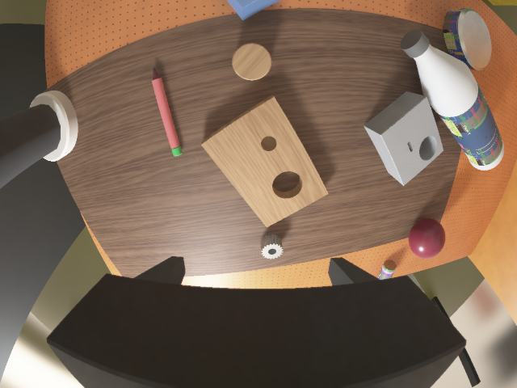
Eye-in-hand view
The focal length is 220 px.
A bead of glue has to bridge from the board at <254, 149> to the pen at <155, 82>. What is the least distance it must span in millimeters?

25

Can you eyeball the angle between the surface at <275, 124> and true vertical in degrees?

90

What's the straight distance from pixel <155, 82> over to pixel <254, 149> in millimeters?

121

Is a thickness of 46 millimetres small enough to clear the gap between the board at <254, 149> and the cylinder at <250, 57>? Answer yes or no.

no

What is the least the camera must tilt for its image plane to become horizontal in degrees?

31

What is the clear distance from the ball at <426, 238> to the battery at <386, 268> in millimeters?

47

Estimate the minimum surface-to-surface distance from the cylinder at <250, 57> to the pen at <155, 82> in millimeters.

71

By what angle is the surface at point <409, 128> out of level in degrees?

0

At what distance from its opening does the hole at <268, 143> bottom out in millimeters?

9

